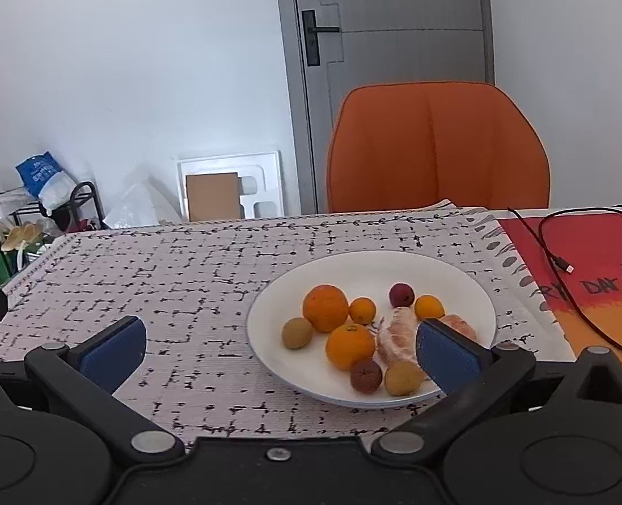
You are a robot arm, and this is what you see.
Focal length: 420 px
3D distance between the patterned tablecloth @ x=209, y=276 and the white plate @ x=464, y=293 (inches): 11.1
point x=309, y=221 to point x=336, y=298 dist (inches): 10.2
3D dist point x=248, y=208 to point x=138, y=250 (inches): 52.7
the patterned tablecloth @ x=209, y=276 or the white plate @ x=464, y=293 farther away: patterned tablecloth
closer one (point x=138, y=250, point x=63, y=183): point x=138, y=250
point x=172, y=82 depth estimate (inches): 65.8
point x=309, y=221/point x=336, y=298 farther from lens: point x=309, y=221
